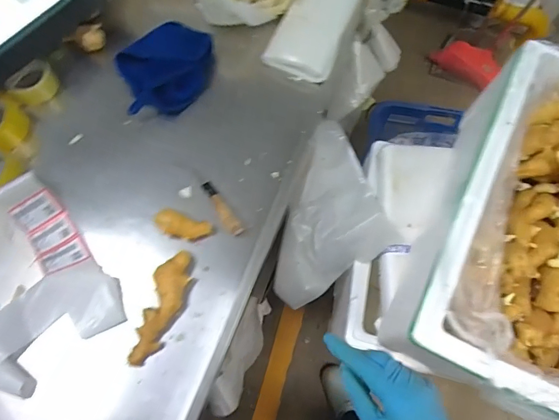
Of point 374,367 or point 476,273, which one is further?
point 476,273

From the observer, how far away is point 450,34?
173.0 cm

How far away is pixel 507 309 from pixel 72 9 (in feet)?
3.085

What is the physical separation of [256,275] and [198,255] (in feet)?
0.349

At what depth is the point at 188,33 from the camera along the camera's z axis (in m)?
0.758

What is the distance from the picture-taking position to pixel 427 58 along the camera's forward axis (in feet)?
5.778

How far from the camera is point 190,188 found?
2.245ft

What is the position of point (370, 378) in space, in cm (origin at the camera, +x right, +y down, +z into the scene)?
(9.0, 16.7, 39.0)

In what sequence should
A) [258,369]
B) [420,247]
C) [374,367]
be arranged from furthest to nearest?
[258,369], [420,247], [374,367]

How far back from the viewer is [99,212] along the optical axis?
2.234ft

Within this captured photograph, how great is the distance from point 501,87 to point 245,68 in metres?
0.495

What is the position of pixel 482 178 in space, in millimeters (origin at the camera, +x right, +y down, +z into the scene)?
(293, -45, 568)

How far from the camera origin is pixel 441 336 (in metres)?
0.490

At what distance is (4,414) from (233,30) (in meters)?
0.778

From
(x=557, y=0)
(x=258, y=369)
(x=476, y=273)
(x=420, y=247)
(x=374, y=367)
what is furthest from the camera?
(x=557, y=0)

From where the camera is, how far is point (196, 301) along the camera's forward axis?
2.095ft

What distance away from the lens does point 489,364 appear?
473mm

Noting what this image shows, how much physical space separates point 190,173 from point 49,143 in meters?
0.263

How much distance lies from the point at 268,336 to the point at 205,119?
2.847 ft

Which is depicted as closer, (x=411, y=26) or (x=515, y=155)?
(x=515, y=155)

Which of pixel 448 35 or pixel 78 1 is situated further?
pixel 448 35

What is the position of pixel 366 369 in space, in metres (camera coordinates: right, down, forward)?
(0.087, 0.160, 0.395)

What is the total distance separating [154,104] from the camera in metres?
0.722
